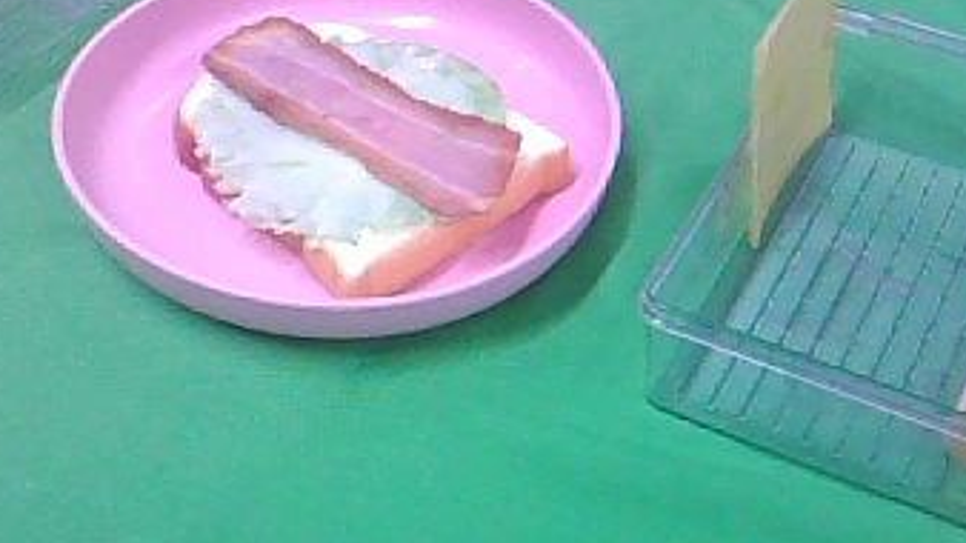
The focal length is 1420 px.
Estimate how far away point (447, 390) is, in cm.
47.1
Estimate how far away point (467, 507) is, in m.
0.440
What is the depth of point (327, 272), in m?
0.484
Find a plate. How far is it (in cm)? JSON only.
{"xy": [150, 210], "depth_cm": 51.4}
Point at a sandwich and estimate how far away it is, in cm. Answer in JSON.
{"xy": [364, 147], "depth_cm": 50.1}
